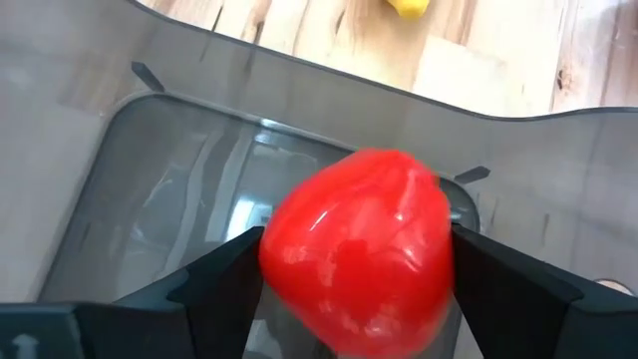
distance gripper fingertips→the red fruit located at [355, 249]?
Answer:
Distance is 35 mm.
